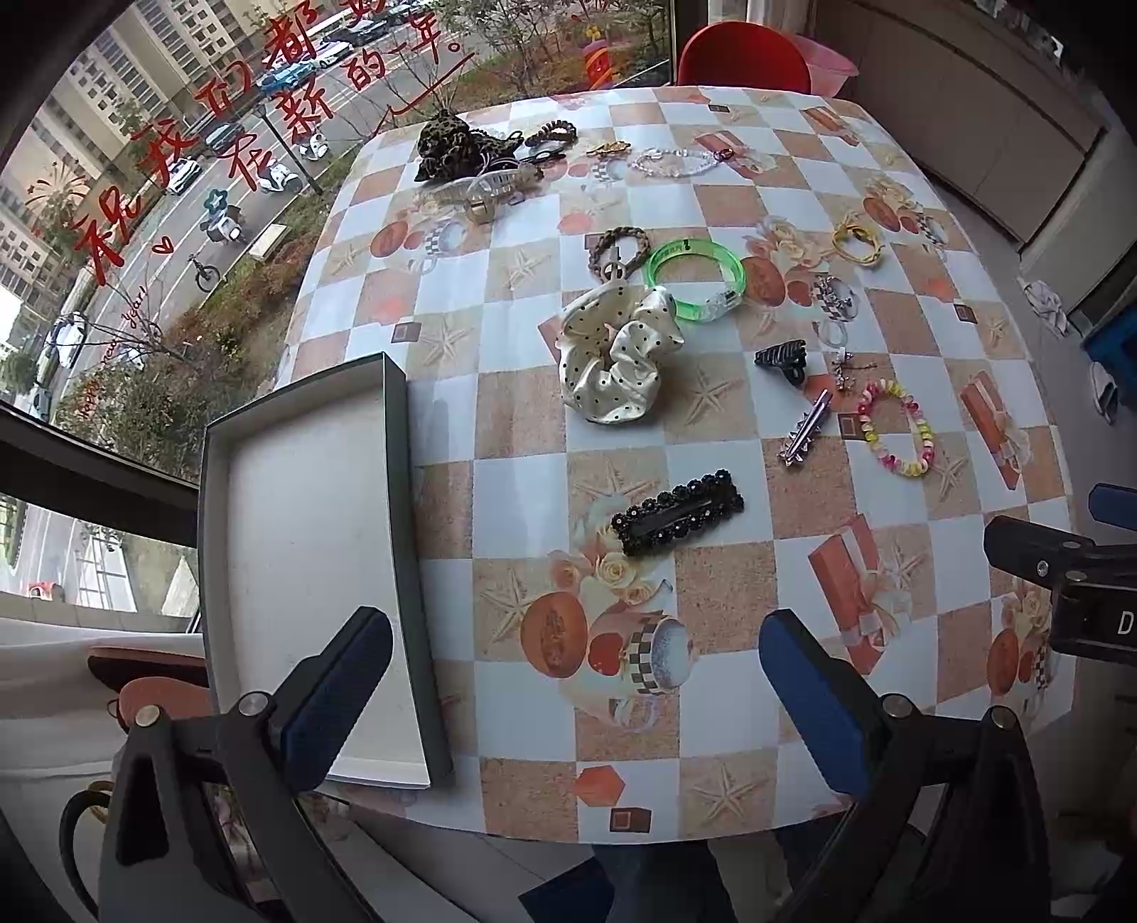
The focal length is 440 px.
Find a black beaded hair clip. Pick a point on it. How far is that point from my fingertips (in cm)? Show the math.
Where the fingertips would meet: at (572, 599), depth ≈ 13.1 cm
Black beaded hair clip: at (678, 512), depth ≈ 26.5 cm
Ahead = object depth − fingertip depth = 26.5 − 13.1 = 13.4 cm
Right of the fingertips ≈ 6.5 cm
Down from the fingertips ≈ -1.8 cm
Total distance = √(ahead² + right² + down²) = √(13.4² + 6.5² + (-1.8)²) = 15.0 cm
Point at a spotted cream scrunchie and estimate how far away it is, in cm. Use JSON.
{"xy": [616, 352], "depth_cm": 26.8}
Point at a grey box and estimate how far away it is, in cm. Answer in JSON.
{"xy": [399, 512], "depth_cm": 26.7}
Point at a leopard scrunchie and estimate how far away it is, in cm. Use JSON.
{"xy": [447, 145], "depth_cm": 35.9}
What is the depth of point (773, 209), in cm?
32.3
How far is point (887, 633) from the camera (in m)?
0.23
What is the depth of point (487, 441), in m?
0.30
